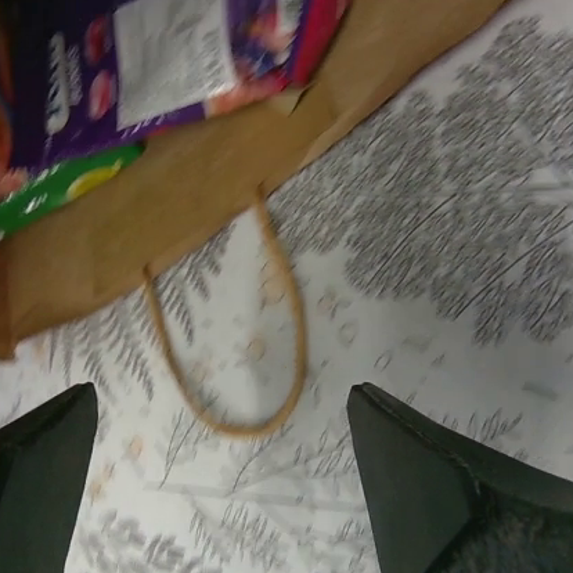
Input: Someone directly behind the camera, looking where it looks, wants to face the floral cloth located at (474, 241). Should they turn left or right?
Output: Right
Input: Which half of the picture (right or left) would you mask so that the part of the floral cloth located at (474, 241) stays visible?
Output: Left
